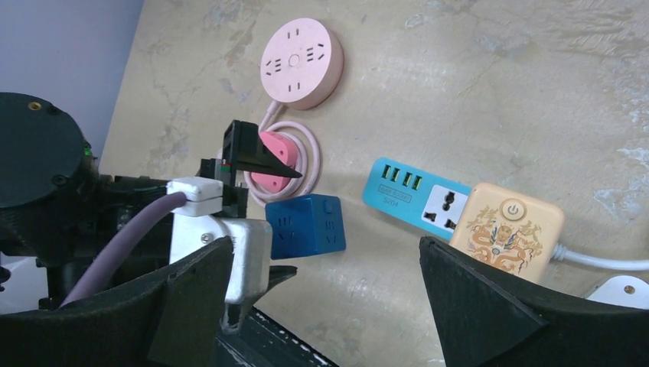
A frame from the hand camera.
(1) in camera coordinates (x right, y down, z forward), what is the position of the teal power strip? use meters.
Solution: [0.073, 0.006, 0.300]
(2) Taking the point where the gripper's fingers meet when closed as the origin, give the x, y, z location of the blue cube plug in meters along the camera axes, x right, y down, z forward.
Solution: [-0.024, 0.002, 0.170]
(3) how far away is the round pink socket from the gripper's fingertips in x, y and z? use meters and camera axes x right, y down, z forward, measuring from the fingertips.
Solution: [-0.029, -0.180, 0.228]
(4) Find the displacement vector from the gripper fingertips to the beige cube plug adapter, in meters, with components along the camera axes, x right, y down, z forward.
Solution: [0.114, -0.003, 0.058]
